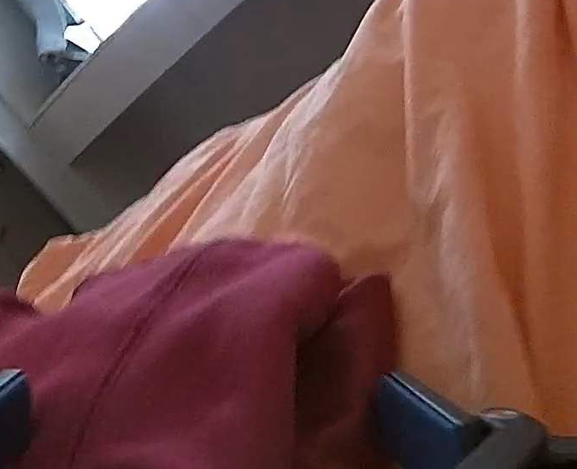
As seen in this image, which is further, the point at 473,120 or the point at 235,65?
the point at 235,65

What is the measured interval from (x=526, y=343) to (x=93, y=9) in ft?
8.767

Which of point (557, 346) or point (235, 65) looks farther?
point (235, 65)

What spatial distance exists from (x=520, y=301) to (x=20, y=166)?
6.447 ft

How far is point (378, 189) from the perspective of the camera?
0.747ft

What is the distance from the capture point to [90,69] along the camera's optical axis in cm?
190.1

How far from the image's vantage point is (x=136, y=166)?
7.762 feet

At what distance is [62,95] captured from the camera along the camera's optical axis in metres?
1.960

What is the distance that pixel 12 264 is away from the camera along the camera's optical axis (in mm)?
2353

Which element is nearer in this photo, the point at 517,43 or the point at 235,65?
the point at 517,43

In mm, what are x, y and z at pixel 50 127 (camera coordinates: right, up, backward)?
(-805, 366, -2026)

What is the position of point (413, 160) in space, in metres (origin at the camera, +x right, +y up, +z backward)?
(0.043, 0.025, -0.212)

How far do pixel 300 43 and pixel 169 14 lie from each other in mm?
627

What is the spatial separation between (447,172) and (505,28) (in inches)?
2.69

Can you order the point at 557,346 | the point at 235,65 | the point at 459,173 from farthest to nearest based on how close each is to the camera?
the point at 235,65, the point at 459,173, the point at 557,346

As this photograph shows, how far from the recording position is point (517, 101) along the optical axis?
7.44 inches

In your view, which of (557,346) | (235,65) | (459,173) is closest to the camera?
(557,346)

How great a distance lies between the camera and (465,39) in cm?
22.6

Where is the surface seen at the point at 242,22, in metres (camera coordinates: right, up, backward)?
(-0.158, 0.783, -2.249)

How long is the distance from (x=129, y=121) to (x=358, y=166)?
2.349 m

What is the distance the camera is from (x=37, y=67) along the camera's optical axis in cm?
219.6

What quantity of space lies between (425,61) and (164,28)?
1701mm

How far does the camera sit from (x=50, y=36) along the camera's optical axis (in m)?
2.094
